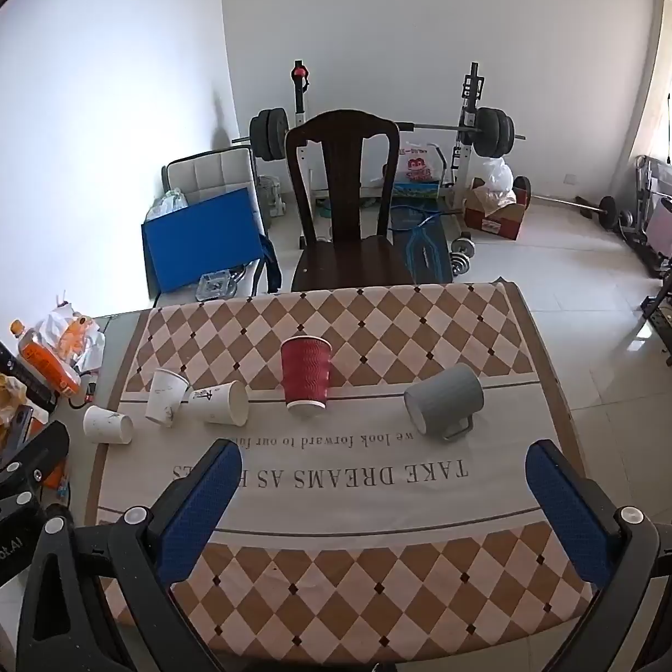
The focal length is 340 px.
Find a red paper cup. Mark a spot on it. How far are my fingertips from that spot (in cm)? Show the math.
Where the fingertips would meet: pixel (386, 437), depth ≈ 12.9 cm
Red paper cup: pixel (304, 356), depth ≈ 53.6 cm
Forward = object depth − fingertip depth = 53.6 − 12.9 = 40.7 cm
Right of the fingertips ≈ -12.8 cm
Down from the fingertips ≈ -1.7 cm
Straight-line distance = √(forward² + right² + down²) = √(40.7² + (-12.8)² + (-1.7)²) = 42.7 cm
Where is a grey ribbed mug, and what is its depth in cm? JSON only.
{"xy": [442, 404], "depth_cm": 48.8}
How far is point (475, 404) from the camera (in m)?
0.50
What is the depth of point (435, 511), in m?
0.46
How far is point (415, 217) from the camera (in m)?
1.90
